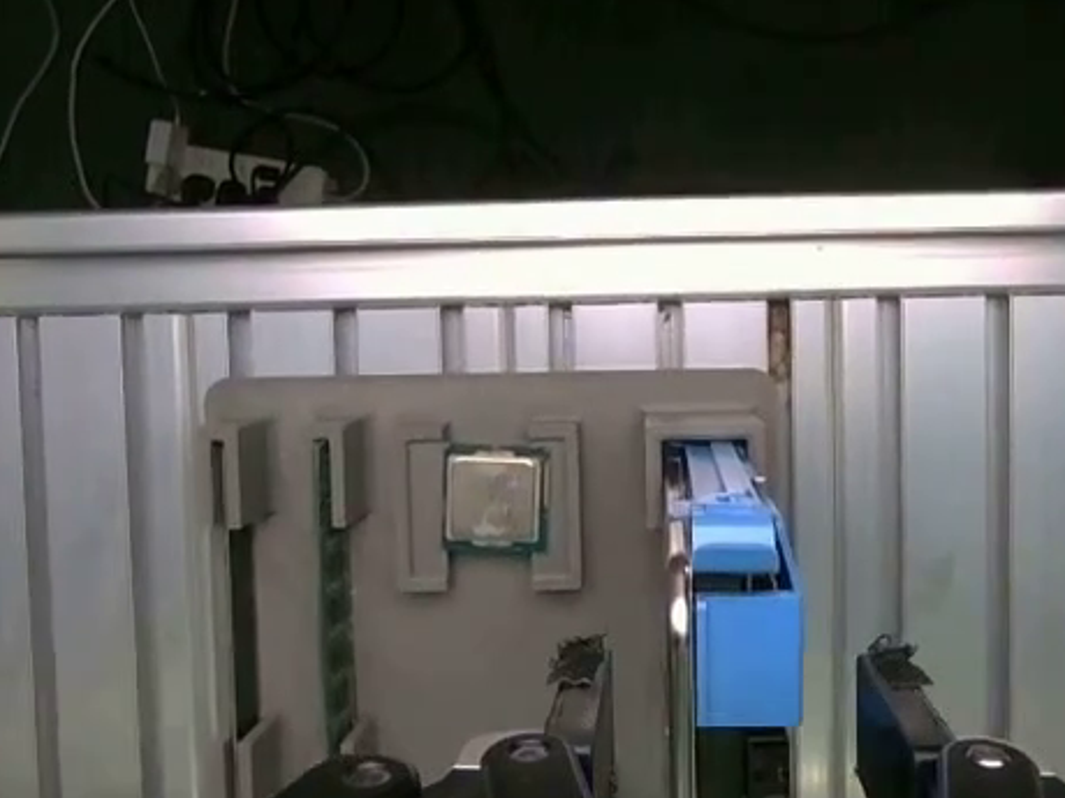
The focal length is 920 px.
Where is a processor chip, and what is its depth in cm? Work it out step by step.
Position in the image: (494, 486)
Edge pixels: (494, 449), (494, 549)
Apparent span = 549 - 449 = 100 px
True span ≈ 3.5 cm
Depth = focal length · true span / apparent span = 920 · 3.5 / 100 = 32.2 cm
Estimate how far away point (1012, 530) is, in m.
0.337
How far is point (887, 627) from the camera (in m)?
0.338
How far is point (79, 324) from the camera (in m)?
0.337
